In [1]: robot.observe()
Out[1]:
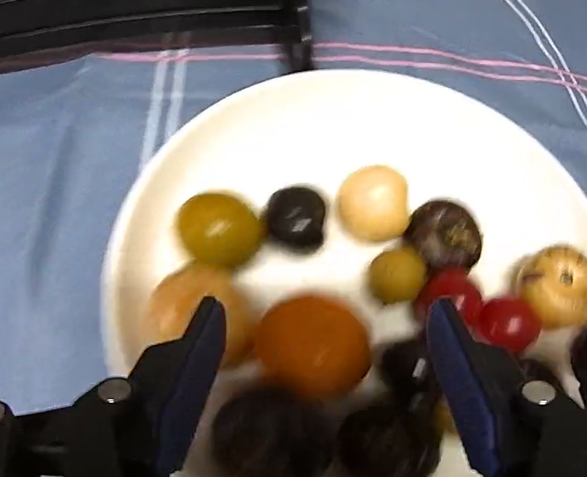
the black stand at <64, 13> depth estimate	9.4 inches
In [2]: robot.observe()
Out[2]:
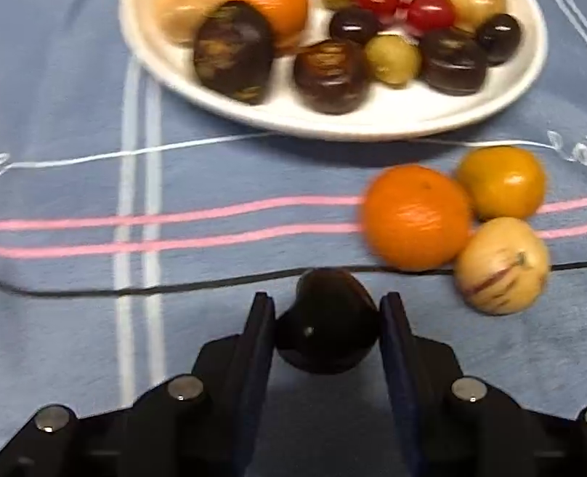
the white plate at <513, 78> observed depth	8.2 inches
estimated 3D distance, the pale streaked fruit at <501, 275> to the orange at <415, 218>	1.6 inches
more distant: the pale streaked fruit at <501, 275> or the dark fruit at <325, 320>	the pale streaked fruit
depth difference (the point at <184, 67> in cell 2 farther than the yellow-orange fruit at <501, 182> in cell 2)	1.6 inches
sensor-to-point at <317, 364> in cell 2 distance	4.7 inches
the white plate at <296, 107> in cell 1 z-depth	9.5 inches
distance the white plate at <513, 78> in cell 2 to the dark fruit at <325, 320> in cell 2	7.0 inches
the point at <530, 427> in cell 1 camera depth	2.7 inches
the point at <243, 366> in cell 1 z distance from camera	7.4 inches
